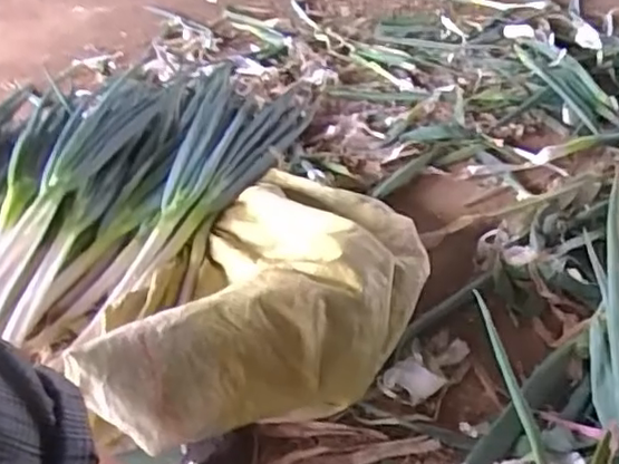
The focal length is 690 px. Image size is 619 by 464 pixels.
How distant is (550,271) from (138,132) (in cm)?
88.8

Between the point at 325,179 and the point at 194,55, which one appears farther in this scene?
the point at 194,55

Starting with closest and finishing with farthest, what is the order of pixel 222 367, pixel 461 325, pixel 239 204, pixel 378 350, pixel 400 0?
pixel 222 367
pixel 378 350
pixel 461 325
pixel 239 204
pixel 400 0

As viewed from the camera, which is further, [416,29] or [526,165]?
[416,29]

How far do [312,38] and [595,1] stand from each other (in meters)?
0.938

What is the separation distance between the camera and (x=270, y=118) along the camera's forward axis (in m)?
1.588

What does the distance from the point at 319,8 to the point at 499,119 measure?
2.984ft

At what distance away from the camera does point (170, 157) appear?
141.3cm

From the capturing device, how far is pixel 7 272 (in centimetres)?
115.0

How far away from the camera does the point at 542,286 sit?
106.3 cm

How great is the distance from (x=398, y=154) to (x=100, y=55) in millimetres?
1114

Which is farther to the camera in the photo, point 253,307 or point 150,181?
point 150,181

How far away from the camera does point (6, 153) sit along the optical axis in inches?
54.73

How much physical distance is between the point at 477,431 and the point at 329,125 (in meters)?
0.876

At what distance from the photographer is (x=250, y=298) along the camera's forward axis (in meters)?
0.870

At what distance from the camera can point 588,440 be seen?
808mm

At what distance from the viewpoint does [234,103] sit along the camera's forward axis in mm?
1613

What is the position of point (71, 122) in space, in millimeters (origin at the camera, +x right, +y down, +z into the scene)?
(-494, -229, 1434)

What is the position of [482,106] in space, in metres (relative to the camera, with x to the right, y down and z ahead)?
(0.403, -0.292, 1.587)

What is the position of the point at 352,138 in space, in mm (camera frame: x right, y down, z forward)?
(96, -206, 1512)

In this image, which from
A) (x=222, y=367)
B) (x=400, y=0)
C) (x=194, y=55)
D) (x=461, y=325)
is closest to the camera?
(x=222, y=367)

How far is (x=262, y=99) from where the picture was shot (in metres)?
1.597

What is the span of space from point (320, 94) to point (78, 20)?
3.974ft
